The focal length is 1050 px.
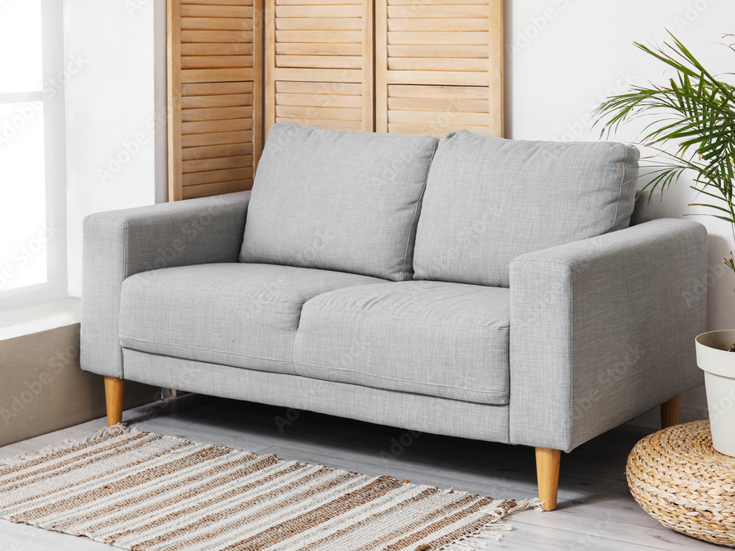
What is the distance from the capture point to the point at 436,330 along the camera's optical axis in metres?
2.73

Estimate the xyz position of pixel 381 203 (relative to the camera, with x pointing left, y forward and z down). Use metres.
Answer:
(-0.05, 3.40, -0.23)

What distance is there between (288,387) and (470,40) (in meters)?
1.39

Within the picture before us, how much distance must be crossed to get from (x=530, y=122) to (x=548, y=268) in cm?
115

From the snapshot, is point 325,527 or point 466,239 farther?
point 466,239

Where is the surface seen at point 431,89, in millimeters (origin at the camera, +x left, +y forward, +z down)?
(-224, 3697, -653)

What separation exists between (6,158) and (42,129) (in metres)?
0.20

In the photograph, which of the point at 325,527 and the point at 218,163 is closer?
the point at 325,527

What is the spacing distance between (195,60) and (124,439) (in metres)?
1.39

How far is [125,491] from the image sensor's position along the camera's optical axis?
2782mm

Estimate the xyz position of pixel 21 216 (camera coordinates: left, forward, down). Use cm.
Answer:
(121, 367, -20)

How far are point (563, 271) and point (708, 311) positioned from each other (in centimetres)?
100

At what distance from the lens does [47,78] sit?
147 inches

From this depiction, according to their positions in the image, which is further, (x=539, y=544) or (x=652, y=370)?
(x=652, y=370)

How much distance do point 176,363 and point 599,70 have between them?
1.65 metres

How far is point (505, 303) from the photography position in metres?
2.85

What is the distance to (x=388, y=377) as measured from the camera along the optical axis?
2815 mm

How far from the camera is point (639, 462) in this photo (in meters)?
2.60

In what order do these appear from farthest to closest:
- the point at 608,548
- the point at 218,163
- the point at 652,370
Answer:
the point at 218,163 > the point at 652,370 > the point at 608,548

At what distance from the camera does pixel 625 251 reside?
9.07 feet

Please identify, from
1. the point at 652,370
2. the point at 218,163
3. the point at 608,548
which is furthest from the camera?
the point at 218,163

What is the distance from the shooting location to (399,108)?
148 inches

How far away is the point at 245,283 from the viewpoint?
10.2 feet
